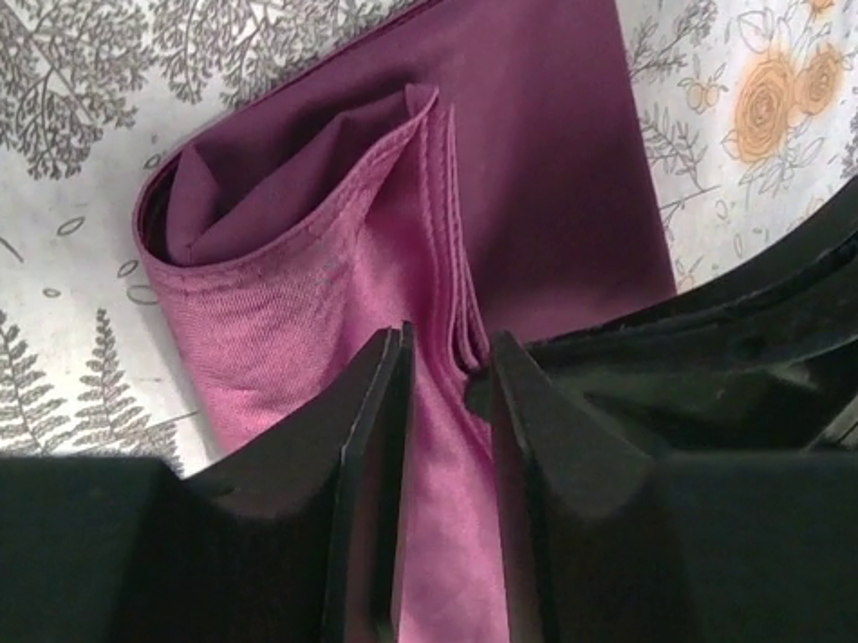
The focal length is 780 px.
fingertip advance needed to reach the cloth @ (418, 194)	55 mm.
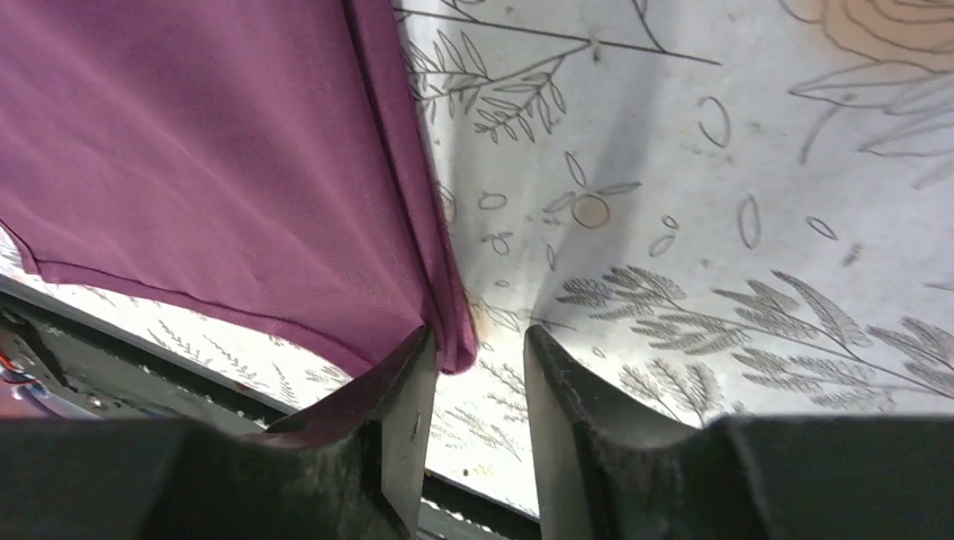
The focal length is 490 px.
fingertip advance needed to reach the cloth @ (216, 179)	45 mm.
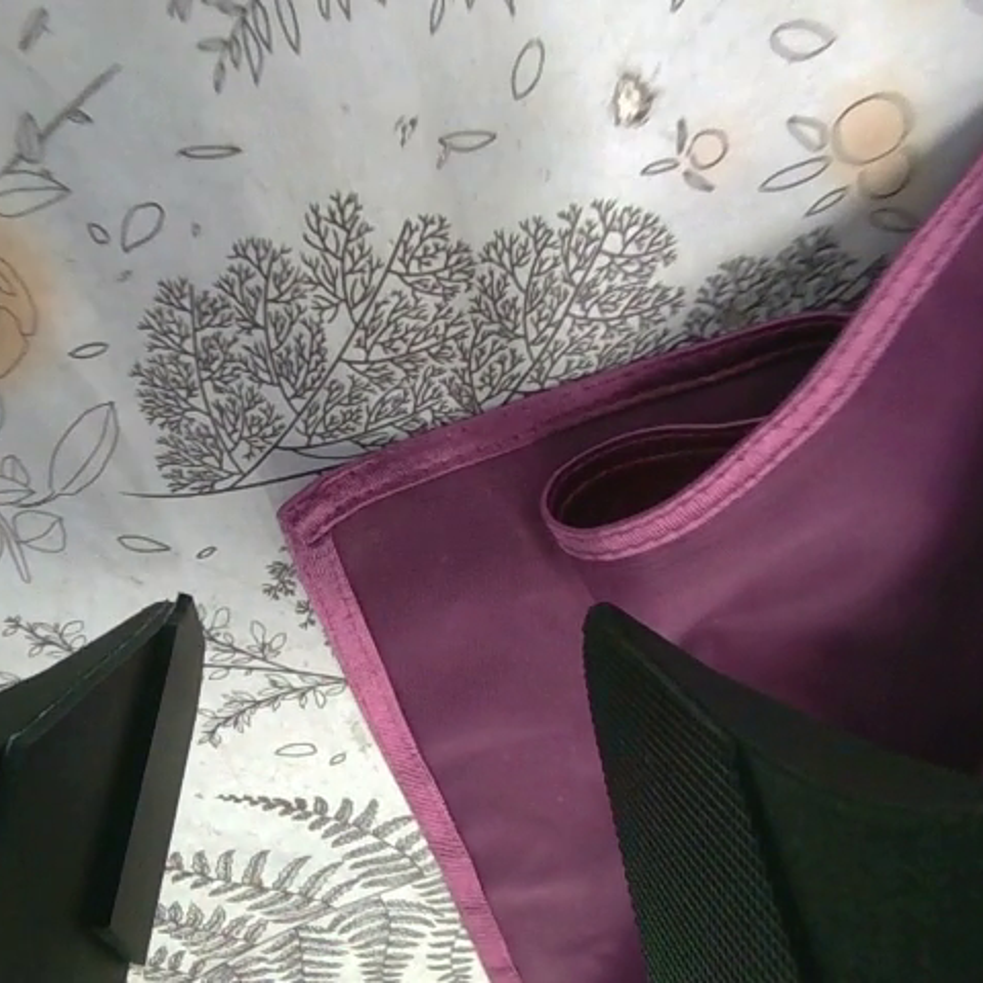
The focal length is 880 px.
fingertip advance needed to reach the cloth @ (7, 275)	29 mm.
